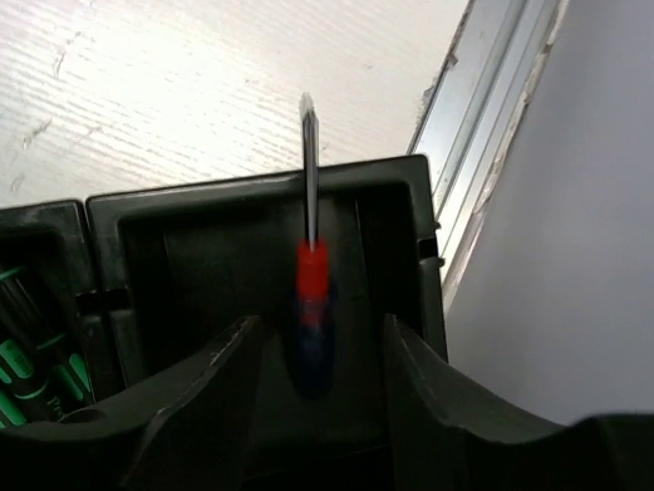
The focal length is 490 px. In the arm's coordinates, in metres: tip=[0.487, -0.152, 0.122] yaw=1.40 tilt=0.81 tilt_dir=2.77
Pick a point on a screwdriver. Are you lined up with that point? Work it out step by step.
Screwdriver: pixel (33, 389)
Going straight down, the gripper lands at: (286, 286)
Error right in the picture ~ -0.108 m
Error up in the picture ~ -0.037 m
Picture right, in the arm's axes = (cos(yaw), sin(yaw)) = (cos(1.40), sin(1.40)) = (0.170, 0.985)
Picture up, in the arm's axes = (-sin(yaw), cos(yaw)) = (-0.985, 0.170)
Move = error right * picture right + error up * picture up = -0.108 * (0.170, 0.985) + (-0.037) * (-0.985, 0.170) = (0.018, -0.113) m
Target = tip + move = (0.487, -0.152) + (0.018, -0.113) = (0.505, -0.265) m
Distance to move = sqrt(0.018**2 + (-0.113)**2) = 0.114 m
Lined up (within 0.02 m)? 0.114 >= 0.02, so no
